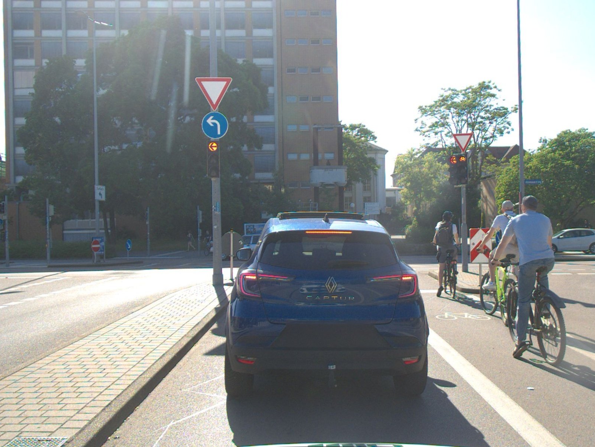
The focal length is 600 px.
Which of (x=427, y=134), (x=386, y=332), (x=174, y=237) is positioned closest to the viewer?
(x=386, y=332)

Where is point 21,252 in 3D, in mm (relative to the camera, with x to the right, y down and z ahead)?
(-21635, 2177, 48046)

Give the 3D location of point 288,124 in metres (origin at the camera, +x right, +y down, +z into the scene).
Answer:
(-1.18, -12.47, 79.63)

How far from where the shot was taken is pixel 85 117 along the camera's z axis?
4978 centimetres

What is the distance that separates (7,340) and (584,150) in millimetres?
47163

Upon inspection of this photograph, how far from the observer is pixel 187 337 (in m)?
7.47

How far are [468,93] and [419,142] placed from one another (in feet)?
27.3

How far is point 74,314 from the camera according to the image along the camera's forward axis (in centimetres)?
1043

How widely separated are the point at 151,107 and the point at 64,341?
44886 millimetres

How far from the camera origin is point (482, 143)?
227 feet

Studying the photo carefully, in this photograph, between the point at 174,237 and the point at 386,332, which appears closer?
the point at 386,332

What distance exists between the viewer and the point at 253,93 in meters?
55.6

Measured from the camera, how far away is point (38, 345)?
7.84 meters

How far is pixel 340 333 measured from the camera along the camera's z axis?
16.0 ft

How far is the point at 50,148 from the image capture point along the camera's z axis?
50.8 metres

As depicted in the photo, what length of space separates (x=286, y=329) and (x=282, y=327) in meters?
0.05

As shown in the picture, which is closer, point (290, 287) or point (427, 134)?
point (290, 287)

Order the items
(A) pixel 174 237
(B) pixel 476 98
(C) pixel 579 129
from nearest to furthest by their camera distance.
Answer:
(C) pixel 579 129, (A) pixel 174 237, (B) pixel 476 98

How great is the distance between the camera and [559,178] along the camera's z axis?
41.3 metres

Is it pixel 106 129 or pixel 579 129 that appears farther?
pixel 106 129

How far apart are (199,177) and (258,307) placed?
161ft

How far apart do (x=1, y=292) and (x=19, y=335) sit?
7.87 metres

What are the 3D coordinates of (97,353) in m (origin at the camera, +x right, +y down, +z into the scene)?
(-2.15, 1.33, 6.57)
